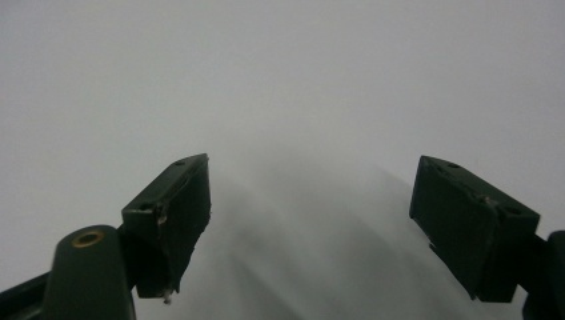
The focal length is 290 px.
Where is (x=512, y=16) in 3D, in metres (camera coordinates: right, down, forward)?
(0.187, -0.116, 0.234)

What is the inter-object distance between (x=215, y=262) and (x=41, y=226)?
80 millimetres

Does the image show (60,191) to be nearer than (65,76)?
Yes

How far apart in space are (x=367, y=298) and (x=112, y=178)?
0.13 metres

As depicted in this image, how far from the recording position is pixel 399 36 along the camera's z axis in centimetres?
21.9

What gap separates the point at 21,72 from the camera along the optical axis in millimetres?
190

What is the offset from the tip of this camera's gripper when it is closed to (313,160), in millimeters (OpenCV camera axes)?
(8, -6, 42)

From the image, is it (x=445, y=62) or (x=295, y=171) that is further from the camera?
(x=445, y=62)

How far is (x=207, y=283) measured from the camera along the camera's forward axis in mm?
119

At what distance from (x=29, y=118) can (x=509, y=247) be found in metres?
0.23

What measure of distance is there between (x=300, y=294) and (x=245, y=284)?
0.075 ft

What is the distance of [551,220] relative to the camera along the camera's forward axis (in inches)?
5.26

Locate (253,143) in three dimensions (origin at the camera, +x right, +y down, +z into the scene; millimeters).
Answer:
(-16, -9, 161)

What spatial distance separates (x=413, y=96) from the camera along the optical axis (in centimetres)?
18.2

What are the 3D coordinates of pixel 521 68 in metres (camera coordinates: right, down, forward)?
(0.164, -0.062, 0.196)

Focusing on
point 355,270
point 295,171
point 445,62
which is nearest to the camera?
point 355,270

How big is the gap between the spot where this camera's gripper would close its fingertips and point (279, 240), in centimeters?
3.6

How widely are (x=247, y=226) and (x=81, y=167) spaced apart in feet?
0.30

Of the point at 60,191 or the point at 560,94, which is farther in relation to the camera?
the point at 560,94

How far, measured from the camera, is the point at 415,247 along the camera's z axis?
0.13m

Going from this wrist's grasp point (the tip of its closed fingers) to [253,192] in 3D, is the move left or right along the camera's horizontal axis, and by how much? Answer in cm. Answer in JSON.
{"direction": "left", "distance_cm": 2.3}

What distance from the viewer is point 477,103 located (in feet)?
0.58

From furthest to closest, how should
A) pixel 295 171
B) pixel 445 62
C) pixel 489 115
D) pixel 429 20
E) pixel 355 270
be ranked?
pixel 429 20
pixel 445 62
pixel 489 115
pixel 295 171
pixel 355 270

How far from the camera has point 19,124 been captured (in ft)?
0.53

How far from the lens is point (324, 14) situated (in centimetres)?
23.8

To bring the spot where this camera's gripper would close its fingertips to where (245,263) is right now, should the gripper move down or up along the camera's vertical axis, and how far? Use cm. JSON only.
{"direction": "down", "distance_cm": 3.8}

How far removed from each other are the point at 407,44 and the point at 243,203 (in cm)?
17.0
